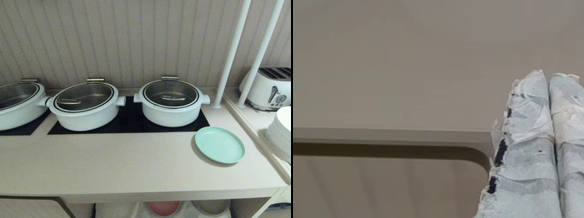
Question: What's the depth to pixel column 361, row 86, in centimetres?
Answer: About 43.0 cm.

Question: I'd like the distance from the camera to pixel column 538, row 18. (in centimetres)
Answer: Roughly 48.9 cm from the viewpoint.

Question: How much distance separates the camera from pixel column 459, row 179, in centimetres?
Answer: Close to 41.3 cm.

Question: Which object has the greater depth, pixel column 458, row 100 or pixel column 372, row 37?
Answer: My answer is pixel column 372, row 37.

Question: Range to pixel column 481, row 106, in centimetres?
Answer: It's roughly 39.8 cm from the lens.

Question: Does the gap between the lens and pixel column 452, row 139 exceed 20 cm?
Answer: yep

